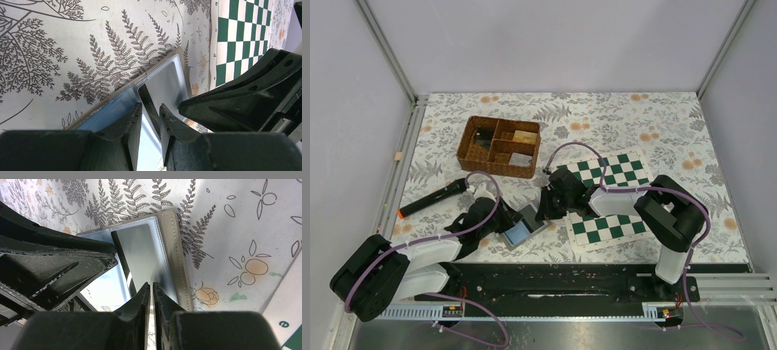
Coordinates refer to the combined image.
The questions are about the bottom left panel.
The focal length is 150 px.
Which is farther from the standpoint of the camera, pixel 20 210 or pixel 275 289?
pixel 20 210

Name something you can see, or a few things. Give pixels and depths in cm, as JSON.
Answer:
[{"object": "silvery card", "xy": [139, 250], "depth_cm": 15.1}]

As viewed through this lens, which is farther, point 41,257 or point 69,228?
point 69,228

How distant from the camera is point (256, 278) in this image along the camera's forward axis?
10.3 centimetres

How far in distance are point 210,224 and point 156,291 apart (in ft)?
0.203

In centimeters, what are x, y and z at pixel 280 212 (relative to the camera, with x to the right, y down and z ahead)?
(7.2, -3.0, 8.6)

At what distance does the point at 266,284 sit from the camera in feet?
0.331

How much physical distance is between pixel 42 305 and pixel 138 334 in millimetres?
112

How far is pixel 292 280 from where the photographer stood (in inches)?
3.58

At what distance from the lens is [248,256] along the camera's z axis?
4.01 inches

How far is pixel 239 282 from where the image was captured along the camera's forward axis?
11.0 cm

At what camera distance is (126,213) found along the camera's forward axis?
153 millimetres

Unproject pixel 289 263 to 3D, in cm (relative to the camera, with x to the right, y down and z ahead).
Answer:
(8.1, -0.2, 9.0)

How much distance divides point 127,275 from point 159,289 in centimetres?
6.4

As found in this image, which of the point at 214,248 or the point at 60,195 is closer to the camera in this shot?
the point at 214,248

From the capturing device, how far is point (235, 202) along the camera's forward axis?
9.6cm

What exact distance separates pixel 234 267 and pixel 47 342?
11.3cm

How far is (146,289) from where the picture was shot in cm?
12.2
